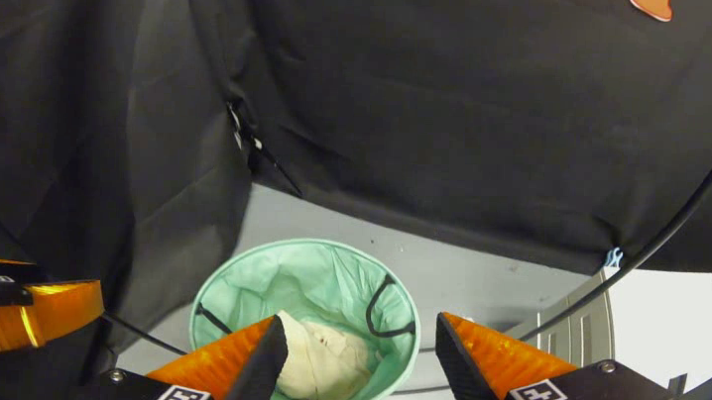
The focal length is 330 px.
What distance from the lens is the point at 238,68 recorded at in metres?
0.921

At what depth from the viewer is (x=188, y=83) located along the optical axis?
80.5 cm

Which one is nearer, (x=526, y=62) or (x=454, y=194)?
(x=526, y=62)

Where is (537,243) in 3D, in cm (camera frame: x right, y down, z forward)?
(70.2, 20.1, 106.4)

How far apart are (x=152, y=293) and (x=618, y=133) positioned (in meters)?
1.512

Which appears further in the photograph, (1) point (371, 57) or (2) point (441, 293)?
(2) point (441, 293)

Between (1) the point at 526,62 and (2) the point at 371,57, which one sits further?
(2) the point at 371,57

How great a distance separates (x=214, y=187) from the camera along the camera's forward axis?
1016mm

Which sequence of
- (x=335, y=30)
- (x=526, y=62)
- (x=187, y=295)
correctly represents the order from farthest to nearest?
(x=187, y=295) → (x=335, y=30) → (x=526, y=62)

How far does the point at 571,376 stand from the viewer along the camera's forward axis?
6.7cm

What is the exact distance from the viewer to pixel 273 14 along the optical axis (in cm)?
72.8

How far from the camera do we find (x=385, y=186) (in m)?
1.090

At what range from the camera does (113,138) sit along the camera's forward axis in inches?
25.03

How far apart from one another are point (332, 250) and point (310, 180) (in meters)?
0.657

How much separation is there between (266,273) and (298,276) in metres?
0.078

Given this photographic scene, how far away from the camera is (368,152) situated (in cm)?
100.0

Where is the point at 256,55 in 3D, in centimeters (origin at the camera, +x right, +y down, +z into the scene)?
(-33.0, -53.1, 89.1)

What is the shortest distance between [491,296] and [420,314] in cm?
28.1

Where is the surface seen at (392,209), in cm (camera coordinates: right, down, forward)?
(13.7, 4.1, 118.3)

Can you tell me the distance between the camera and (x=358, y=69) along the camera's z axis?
78.6cm

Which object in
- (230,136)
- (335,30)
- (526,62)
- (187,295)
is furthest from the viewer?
(230,136)

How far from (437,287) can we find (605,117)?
32.45 inches

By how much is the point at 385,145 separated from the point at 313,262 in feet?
1.606
